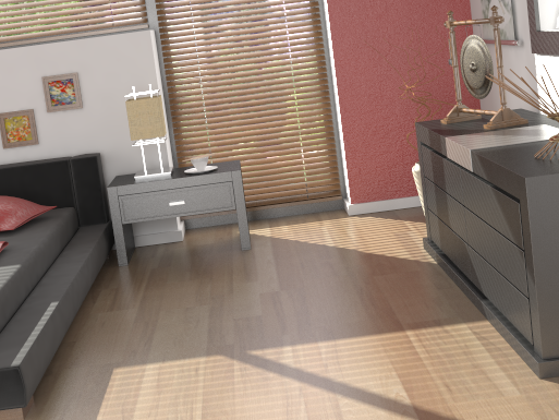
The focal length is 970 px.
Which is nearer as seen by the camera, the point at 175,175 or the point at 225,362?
the point at 225,362

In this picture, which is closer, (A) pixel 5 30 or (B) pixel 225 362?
(B) pixel 225 362

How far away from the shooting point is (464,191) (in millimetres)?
3692

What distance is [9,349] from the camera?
323 centimetres

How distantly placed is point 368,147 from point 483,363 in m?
2.58

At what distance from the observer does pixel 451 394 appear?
2.92m

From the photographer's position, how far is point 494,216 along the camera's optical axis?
3.30m

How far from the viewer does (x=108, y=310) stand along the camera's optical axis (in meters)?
4.26

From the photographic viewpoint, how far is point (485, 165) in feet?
10.9

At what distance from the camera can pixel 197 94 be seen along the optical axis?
5.62 meters

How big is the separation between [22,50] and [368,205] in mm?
2144

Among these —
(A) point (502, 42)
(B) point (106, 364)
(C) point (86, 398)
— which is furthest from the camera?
(A) point (502, 42)

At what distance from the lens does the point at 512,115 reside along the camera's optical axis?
158 inches

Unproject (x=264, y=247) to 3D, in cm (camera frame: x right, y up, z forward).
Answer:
(-8, -19, 509)

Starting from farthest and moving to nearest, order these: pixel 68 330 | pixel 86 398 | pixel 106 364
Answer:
1. pixel 68 330
2. pixel 106 364
3. pixel 86 398

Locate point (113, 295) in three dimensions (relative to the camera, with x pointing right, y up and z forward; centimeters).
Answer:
(-77, -39, 450)

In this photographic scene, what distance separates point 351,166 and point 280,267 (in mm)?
1158

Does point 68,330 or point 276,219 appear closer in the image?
point 68,330

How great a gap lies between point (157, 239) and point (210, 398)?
8.03 feet

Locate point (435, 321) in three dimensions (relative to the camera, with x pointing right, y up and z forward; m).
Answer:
(0.57, -0.40, 3.59)

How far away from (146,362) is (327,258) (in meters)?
1.42

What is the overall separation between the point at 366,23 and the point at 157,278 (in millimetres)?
1900

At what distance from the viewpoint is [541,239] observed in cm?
290
